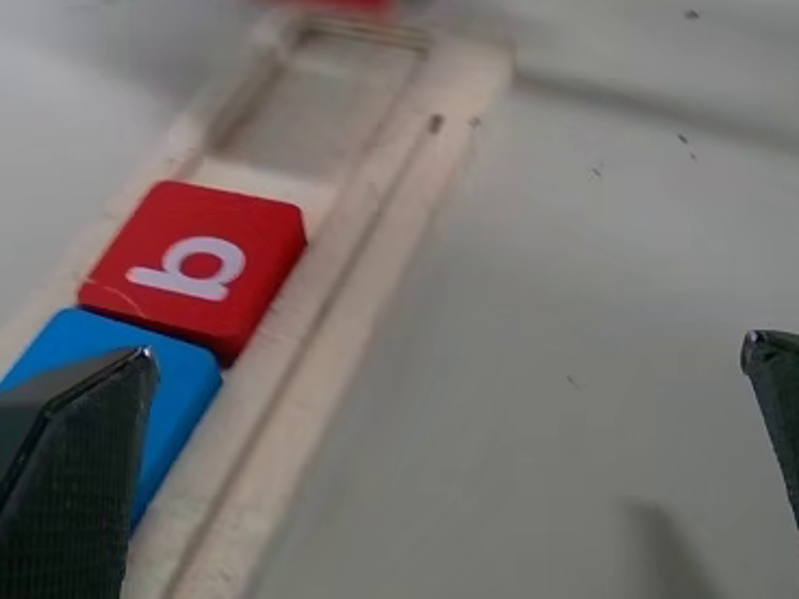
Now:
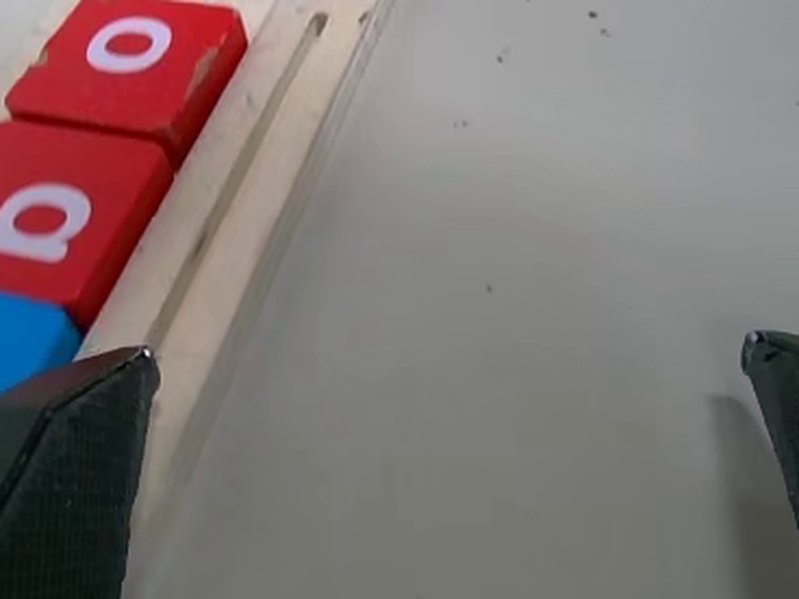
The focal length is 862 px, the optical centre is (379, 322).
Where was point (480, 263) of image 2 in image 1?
[564, 349]
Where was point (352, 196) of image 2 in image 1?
[455, 279]
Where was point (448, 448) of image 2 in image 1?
[524, 508]
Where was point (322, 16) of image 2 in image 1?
[437, 117]
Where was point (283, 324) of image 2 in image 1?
[388, 386]
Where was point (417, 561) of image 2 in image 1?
out of view
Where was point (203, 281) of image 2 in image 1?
[322, 342]
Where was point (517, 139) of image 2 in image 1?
[605, 242]
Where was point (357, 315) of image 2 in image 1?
[452, 385]
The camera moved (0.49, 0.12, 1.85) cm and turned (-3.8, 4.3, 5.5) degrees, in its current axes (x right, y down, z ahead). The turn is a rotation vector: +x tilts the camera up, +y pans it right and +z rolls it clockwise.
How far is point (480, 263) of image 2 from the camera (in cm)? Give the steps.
In image 1: (564, 349)
Lens distortion: small
With the camera's turn undone = (564, 349) rotated by (3.8, -4.3, -5.5) degrees = (496, 277)
Disparity in x = 496 − 480 = 16 px
Pixels from centre = 496 − 379 = 117 px
Depth = (focal length × move right − pixels from centre × move ahead) ÷ disparity = (862 × 0.49 − 117 × 1.85) ÷ 16 = (422.38 − 216.45) ÷ 16 = 205.93 ÷ 16 = 12.9 cm
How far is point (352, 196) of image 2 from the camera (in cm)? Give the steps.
In image 1: (455, 279)
Lens distortion: small
With the camera's turn undone = (455, 279) rotated by (3.8, -4.3, -5.5) degrees = (383, 218)
Disparity in x = 383 − 352 = 31 px
Pixels from centre = 383 − 379 = 4 px
Depth = (focal length × move right − pixels from centre × move ahead) ÷ disparity = (862 × 0.49 − 4 × 1.85) ÷ 31 = (422.38 − 7.4) ÷ 31 = 414.98 ÷ 31 = 13.4 cm
